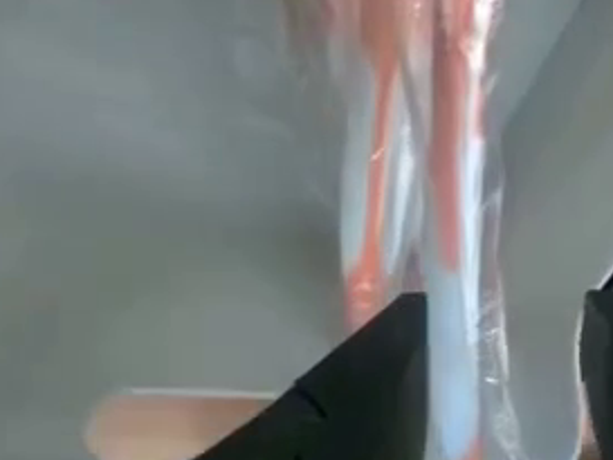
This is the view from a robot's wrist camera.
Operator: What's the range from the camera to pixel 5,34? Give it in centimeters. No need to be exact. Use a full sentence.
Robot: Measured from the camera, pixel 5,34 is 15cm away.
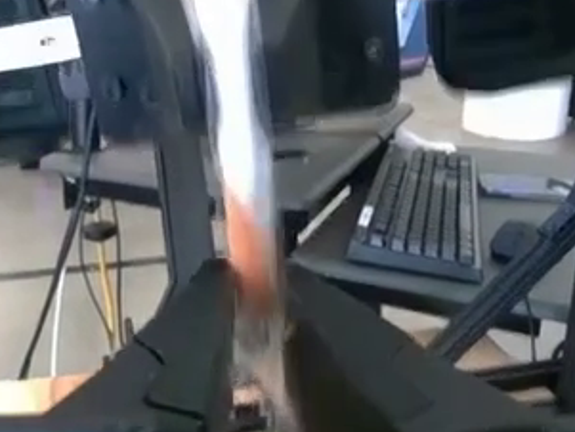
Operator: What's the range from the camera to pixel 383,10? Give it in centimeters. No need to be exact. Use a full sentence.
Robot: Measured from the camera, pixel 383,10 is 15cm away.
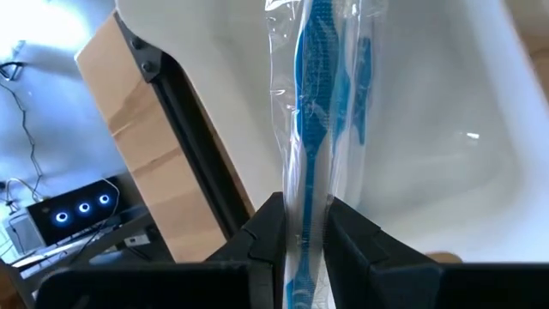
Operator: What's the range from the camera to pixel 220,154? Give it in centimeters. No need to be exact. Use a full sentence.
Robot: Measured from the camera, pixel 220,154 is 23cm away.
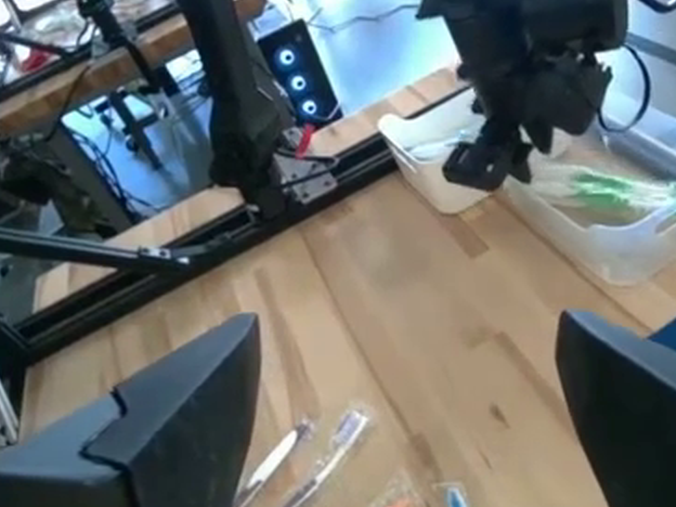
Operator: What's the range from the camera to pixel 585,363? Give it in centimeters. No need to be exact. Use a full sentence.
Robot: Measured from the camera, pixel 585,363 is 10cm away.
